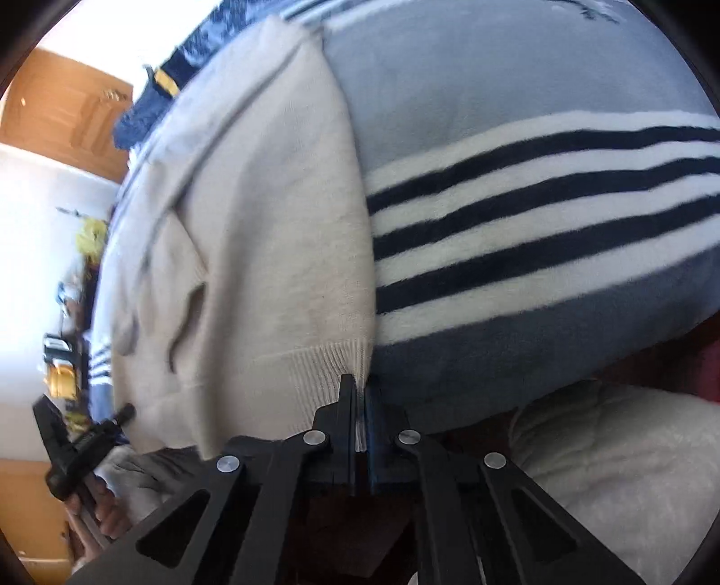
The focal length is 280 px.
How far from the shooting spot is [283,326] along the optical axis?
0.144 meters

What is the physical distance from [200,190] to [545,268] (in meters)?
0.260

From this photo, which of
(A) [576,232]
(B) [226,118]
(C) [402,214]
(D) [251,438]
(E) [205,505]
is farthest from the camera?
(B) [226,118]

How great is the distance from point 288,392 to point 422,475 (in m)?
0.094

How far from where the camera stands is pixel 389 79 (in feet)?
0.460

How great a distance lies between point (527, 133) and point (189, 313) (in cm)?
24.3

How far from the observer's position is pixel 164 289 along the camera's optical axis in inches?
7.96

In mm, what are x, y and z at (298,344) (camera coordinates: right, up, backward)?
(-29, -17, -139)

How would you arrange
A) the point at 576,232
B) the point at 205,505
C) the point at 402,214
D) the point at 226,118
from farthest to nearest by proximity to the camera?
the point at 226,118 → the point at 402,214 → the point at 576,232 → the point at 205,505

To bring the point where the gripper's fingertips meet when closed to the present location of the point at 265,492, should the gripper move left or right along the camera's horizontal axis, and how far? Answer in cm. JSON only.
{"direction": "left", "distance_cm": 2.3}

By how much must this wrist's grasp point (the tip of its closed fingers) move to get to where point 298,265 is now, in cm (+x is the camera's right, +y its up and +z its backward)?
(-3.1, 6.0, -1.5)

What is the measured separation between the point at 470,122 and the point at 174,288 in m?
0.235

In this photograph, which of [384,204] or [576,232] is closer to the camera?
[576,232]

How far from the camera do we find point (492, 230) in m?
0.103

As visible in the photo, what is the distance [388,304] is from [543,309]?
0.067 metres

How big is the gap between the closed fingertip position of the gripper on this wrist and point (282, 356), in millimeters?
43

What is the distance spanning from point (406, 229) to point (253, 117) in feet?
0.613

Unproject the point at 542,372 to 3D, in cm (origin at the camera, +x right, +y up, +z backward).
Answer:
(7.7, -2.6, -9.4)

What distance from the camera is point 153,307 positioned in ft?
0.698

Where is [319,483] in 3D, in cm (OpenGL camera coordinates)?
(-1.0, -4.6, -6.4)

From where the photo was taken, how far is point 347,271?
130 millimetres

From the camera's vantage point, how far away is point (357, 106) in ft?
0.484

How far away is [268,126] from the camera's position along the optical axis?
17.1 cm

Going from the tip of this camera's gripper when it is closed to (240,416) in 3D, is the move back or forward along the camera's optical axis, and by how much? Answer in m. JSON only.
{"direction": "forward", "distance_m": 0.026}

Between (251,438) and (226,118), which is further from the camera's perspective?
(226,118)

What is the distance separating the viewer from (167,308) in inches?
7.71

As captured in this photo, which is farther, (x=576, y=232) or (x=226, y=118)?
(x=226, y=118)
